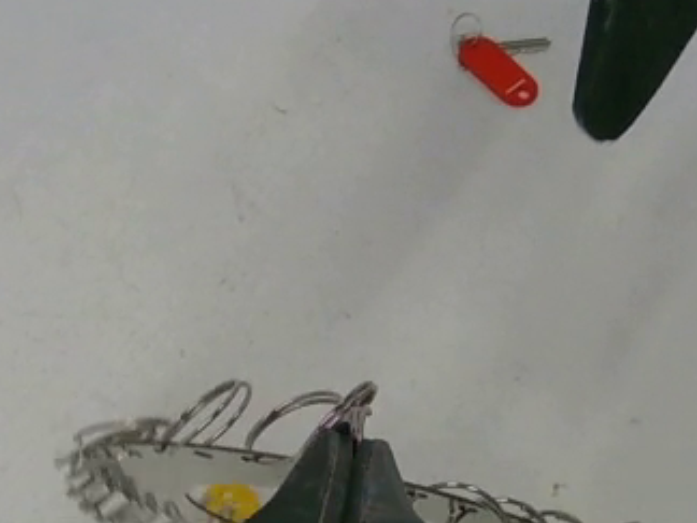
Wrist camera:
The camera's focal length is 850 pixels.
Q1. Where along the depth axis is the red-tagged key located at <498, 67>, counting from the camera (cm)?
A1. 44.0 cm from the camera.

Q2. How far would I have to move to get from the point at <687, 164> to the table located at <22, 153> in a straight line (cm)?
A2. It comes to 32.0 cm.

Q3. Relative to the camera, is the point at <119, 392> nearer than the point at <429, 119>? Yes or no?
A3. Yes

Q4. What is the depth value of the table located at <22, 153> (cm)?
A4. That's 40.8 cm.

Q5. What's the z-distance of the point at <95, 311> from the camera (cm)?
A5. Roughly 36.7 cm from the viewpoint.

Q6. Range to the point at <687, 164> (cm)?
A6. Roughly 41.8 cm.

